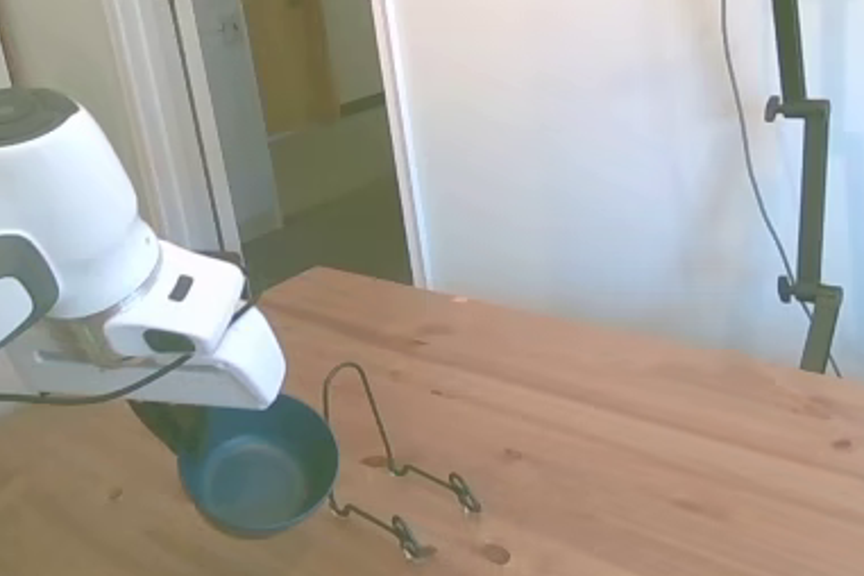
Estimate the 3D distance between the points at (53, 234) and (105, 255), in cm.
3.7
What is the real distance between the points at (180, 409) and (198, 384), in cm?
5.4
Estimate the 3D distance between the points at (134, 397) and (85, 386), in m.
0.036
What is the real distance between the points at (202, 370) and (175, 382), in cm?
2.9
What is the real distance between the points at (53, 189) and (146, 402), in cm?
23.2
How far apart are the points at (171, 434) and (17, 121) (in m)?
0.305
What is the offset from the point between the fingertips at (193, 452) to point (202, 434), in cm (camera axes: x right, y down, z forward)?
0.9, -1.7, -0.7
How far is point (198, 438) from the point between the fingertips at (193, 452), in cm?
2.5
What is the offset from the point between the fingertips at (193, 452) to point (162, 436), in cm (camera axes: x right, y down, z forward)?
-1.6, -2.1, -2.9
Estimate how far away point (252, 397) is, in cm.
62.0
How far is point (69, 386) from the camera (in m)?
0.654
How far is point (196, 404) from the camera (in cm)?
68.6
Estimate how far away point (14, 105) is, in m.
0.504
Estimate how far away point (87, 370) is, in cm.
63.6
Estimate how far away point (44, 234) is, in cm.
50.6
